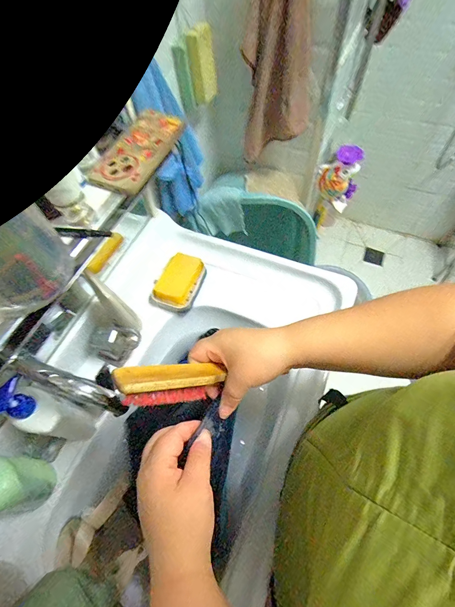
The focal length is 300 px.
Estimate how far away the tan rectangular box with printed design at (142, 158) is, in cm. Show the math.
Opposite edges: (166, 115), (107, 189)
True span: about 13.9 cm
Apparent span = sqrt((166 - 107)^2 + (189 - 115)^2) = 95 px
Depth = focal length * true span / apparent span = 300 * 13.9 / 95 = 43.9 cm
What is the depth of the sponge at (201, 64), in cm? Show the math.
Opposite edges: (197, 24), (208, 104)
True span: about 16.6 cm
Apparent span = sqrt((208 - 197)^2 + (104 - 24)^2) = 81 px
Depth = focal length * true span / apparent span = 300 * 16.6 / 81 = 61.5 cm
